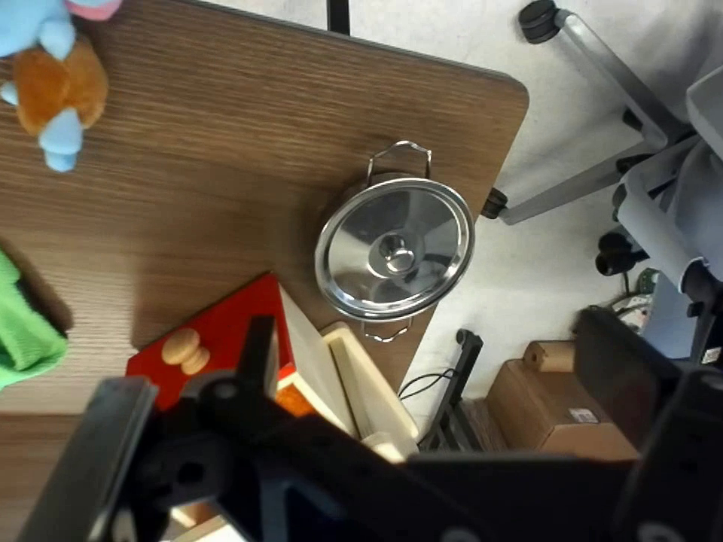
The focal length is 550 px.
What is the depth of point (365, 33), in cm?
101.0
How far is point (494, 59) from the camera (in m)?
1.091
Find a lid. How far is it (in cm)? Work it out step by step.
Pixel: (394, 249)
Edges: (320, 288), (468, 210)
Apparent span = sqrt((468 - 320)**2 + (288 - 210)**2) = 167 px
Physical span ~ 10.5 cm
Depth = focal length * physical span / apparent span = 550 * 10.5 / 167 = 34.6 cm
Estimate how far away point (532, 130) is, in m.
1.199
